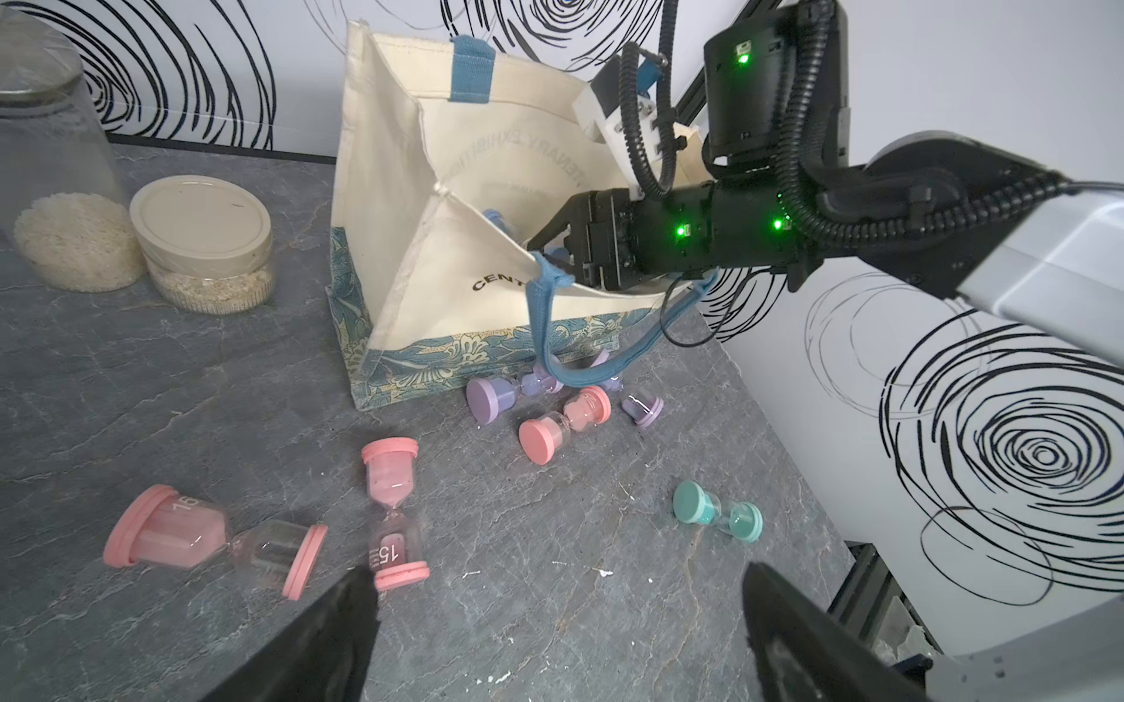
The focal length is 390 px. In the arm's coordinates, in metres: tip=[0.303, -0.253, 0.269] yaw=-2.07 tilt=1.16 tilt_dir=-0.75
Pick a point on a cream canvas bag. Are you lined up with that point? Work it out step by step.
Cream canvas bag: at (426, 255)
Spot straight below the gripper: (379, 628)
Gap right in the picture: about -0.043 m (as if seen from straight overhead; perspective puts the point's pixel right of the landing spot)
Gap up in the picture: about 0.167 m
Picture right, in the arm's axes = (cos(yaw), sin(yaw)) = (cos(-2.07), sin(-2.07)) = (-0.479, -0.878)
Picture up, in the arm's axes = (-sin(yaw), cos(yaw)) = (0.878, -0.479)
Move = gap right * picture right + gap up * picture up = -0.043 * (-0.479, -0.878) + 0.167 * (0.878, -0.479) = (0.167, -0.042) m
Target = tip + move = (0.303, -0.253) + (0.167, -0.042) = (0.470, -0.295) m
Distance to move = sqrt(0.167^2 + (-0.042)^2) = 0.172 m
Lined up (within 0.02 m)? 0.172 >= 0.02, so no
